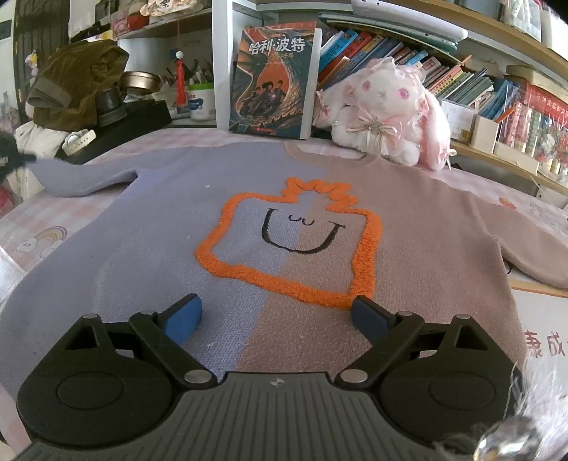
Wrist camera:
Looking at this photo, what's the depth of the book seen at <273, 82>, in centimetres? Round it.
Looks like 42 cm.
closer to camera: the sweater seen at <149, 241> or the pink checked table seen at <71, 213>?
That would be the sweater.
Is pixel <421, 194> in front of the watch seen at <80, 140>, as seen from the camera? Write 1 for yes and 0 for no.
1
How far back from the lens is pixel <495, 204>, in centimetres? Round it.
It's about 30 cm away.
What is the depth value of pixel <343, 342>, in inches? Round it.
Approximately 5 in.
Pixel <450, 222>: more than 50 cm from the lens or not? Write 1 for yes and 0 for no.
0
